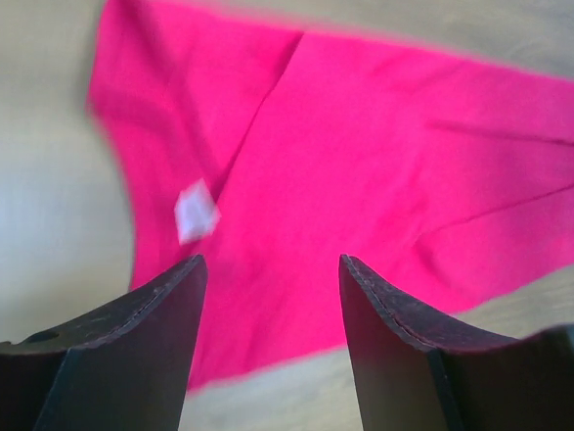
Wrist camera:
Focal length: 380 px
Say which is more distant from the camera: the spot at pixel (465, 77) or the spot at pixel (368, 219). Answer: the spot at pixel (465, 77)
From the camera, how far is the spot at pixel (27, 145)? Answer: roughly 20.9 cm
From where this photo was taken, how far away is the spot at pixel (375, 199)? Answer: roughly 32.6 cm
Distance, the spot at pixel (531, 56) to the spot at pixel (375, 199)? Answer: roughly 38.6 cm
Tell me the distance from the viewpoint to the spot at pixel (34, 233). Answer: roughly 20.7 cm
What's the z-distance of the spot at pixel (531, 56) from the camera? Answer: roughly 52.4 cm
